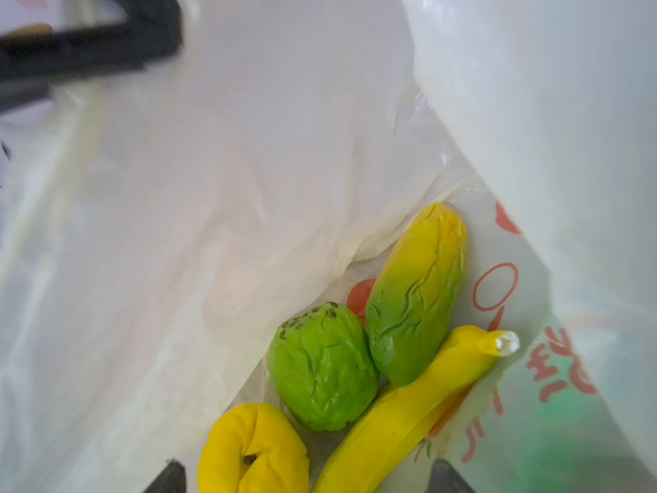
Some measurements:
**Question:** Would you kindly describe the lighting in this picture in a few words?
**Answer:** Soft, diffuse and fairly bright.

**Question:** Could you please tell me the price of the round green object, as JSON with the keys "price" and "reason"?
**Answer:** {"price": null, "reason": "The price can't be told from the photo."}

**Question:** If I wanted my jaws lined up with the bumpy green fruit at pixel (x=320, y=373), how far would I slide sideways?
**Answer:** Right 0.010 meters

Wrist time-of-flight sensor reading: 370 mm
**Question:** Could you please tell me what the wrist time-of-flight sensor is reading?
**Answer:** The wrist time-of-flight sensor is reading 370 mm.

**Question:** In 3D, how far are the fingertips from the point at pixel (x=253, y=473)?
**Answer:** Around 0.115 meters

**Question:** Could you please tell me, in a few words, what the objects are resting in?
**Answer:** A white plastic bag with red printing.

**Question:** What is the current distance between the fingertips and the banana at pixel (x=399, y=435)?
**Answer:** Around 0.124 meters

